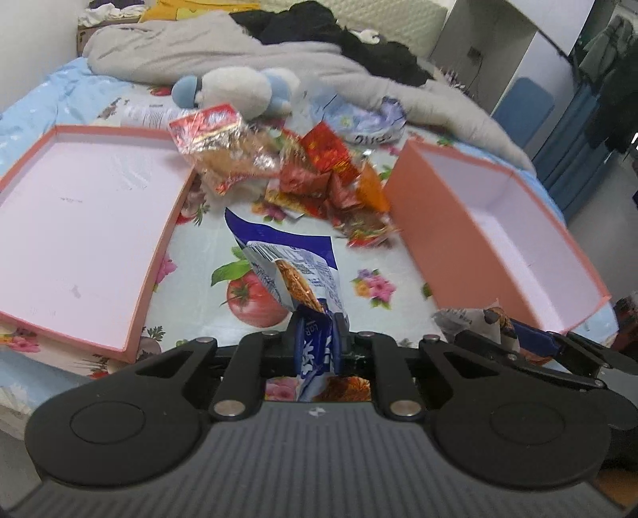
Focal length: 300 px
pixel [355, 298] z-depth: 0.341m.
farther of pixel [413, 259] and pixel [376, 502]: Pixel [413, 259].
pixel [229, 441]/pixel [207, 103] closer to camera: Pixel [229, 441].
which nearer pixel [71, 164] vs pixel [464, 40]: Pixel [71, 164].
pixel [464, 40]–pixel [71, 164] distance: 2.406m.
